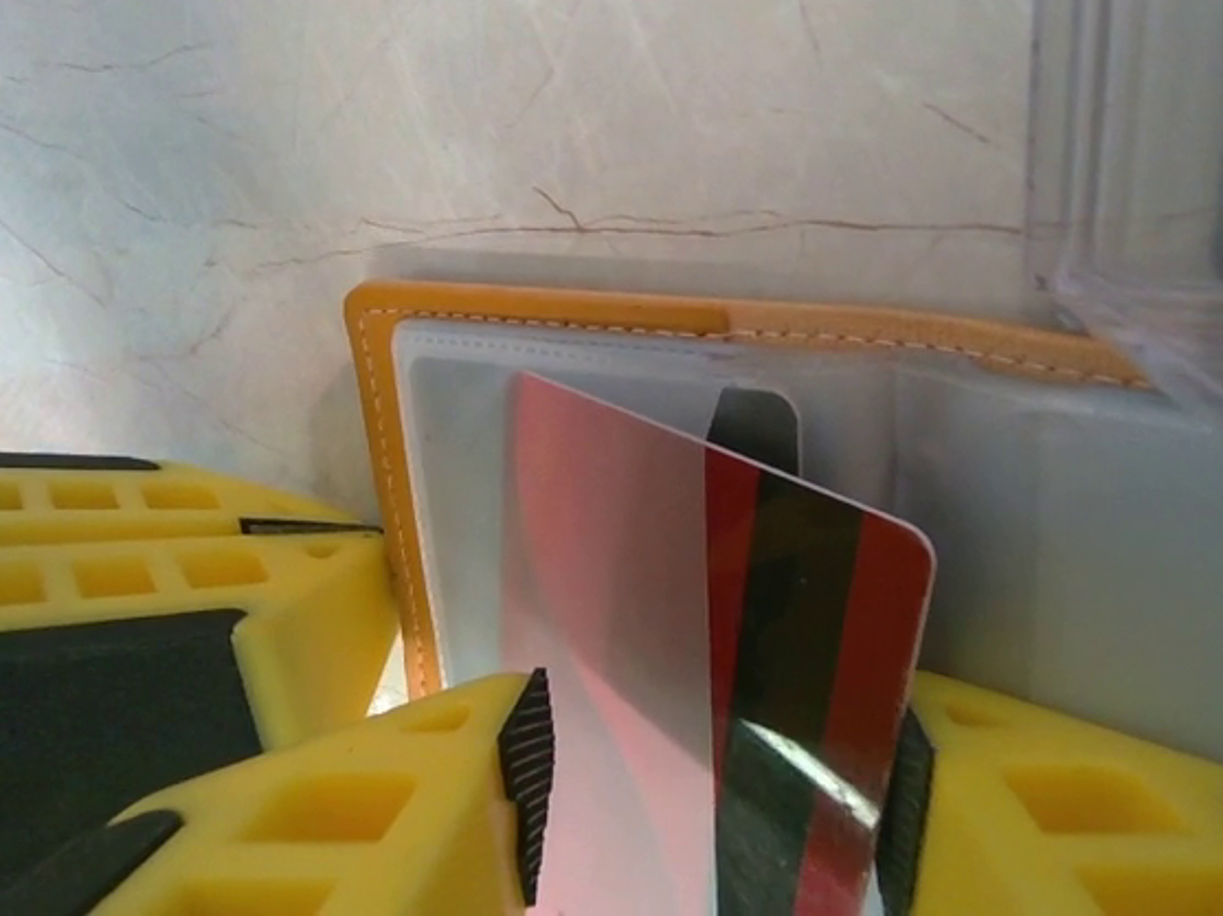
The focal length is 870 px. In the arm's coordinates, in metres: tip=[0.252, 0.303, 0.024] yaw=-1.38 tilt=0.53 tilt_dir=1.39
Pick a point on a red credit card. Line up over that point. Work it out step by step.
Red credit card: pixel (719, 613)
Going straight down, the gripper lands at: (706, 717)
Gap right in the image ≈ 0.002 m
Gap up in the image ≈ 0.013 m
Image right, in the arm's axes = (cos(yaw), sin(yaw)) = (cos(-1.38), sin(-1.38)) = (0.190, -0.982)
Image up, in the arm's axes = (-sin(yaw), cos(yaw)) = (0.982, 0.190)
Move = gap right * image right + gap up * image up = 0.002 * (0.190, -0.982) + 0.013 * (0.982, 0.190) = (0.013, 0.001) m
New position = tip + move = (0.252, 0.303) + (0.013, 0.001) = (0.265, 0.304) m
Distance to move = sqrt(0.013^2 + 0.001^2) = 0.013 m
Lined up to begin with (within 0.02 m)? 0.013 < 0.02, so yes
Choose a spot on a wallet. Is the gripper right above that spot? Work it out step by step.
Wallet: pixel (1134, 585)
Going straight down, the gripper lands at: (706, 717)
Gap right in the image ≈ 0.039 m
Gap up in the image ≈ 0.019 m
Image right, in the arm's axes = (cos(yaw), sin(yaw)) = (cos(-1.38), sin(-1.38)) = (0.190, -0.982)
Image up, in the arm's axes = (-sin(yaw), cos(yaw)) = (0.982, 0.190)
Move = gap right * image right + gap up * image up = 0.039 * (0.190, -0.982) + 0.019 * (0.982, 0.190) = (0.026, -0.035) m
New position = tip + move = (0.252, 0.303) + (0.026, -0.035) = (0.278, 0.268) m
Distance to move = sqrt(0.026^2 + (-0.035)^2) = 0.044 m
Lined up (within 0.02 m)? 0.044 >= 0.02, so no
